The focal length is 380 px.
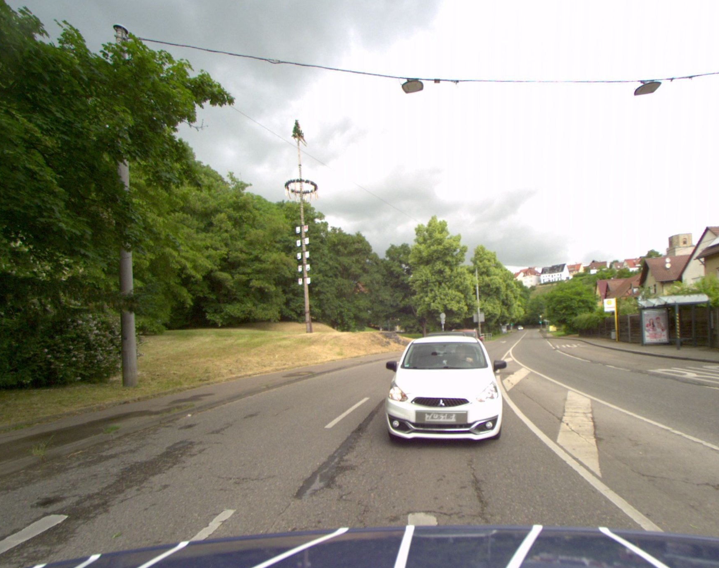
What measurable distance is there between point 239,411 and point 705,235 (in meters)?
48.5

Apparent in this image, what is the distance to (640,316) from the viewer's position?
2297 centimetres

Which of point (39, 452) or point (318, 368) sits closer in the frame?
point (39, 452)

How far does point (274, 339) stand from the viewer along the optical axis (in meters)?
28.0

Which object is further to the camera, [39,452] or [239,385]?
[239,385]

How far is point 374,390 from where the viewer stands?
35.2ft

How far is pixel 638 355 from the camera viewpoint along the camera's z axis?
56.5ft

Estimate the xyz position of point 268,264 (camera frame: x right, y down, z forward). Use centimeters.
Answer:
(-868, -173, 3953)

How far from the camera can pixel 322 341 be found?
26.7 meters

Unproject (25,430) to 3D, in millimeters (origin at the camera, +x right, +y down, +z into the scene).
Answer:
(-5886, 2649, 7300)

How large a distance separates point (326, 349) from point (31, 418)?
1683 centimetres

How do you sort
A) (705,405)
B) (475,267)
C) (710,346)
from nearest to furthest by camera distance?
(705,405), (710,346), (475,267)

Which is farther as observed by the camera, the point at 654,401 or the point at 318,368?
the point at 318,368

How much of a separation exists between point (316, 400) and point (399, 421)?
5336 millimetres

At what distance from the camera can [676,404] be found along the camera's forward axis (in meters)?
6.84

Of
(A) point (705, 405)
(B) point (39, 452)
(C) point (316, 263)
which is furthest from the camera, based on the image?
(C) point (316, 263)

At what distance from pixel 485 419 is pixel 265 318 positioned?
1449 inches

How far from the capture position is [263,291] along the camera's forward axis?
4779 centimetres

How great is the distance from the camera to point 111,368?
11490 millimetres

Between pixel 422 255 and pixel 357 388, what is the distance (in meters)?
35.7

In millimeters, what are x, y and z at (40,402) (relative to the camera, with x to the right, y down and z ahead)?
(-7404, 2853, 9681)

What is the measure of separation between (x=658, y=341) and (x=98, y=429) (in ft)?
84.2

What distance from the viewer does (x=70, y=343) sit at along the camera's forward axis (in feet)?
37.3
